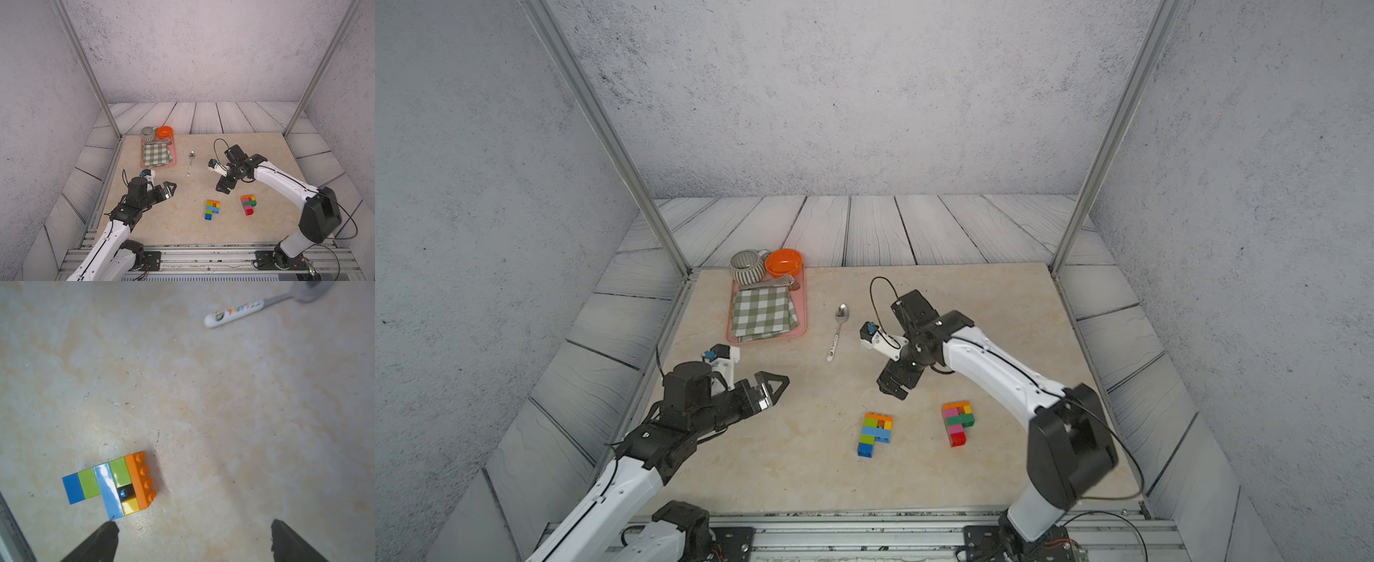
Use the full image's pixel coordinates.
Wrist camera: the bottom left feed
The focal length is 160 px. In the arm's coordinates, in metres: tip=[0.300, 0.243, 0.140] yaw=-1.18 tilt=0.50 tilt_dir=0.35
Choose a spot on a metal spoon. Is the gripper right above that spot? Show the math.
Metal spoon: at (254, 307)
Spot straight below the gripper: (193, 475)
Gap right in the picture ≈ 0.078 m
Gap up in the picture ≈ 0.211 m
Picture right, in the arm's axes = (cos(yaw), sin(yaw)) = (cos(-1.18), sin(-1.18)) = (0.381, -0.925)
Picture up, in the arm's axes = (-sin(yaw), cos(yaw)) = (0.925, 0.381)
Move = gap right × picture right + gap up × picture up = 0.078 × (0.381, -0.925) + 0.211 × (0.925, 0.381) = (0.225, 0.008) m
New position = tip + move = (0.300, 0.243) + (0.225, 0.008) = (0.525, 0.251) m
Distance to move = √(0.225² + 0.008²) = 0.225 m
Lined up (within 0.02 m)? 0.225 ≥ 0.02, so no
